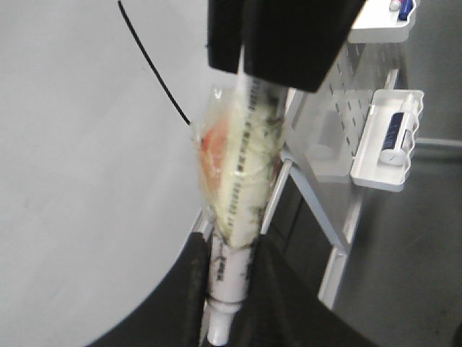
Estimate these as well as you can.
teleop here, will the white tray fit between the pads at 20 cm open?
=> Yes.
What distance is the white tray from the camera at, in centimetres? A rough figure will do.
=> Approximately 59 cm.
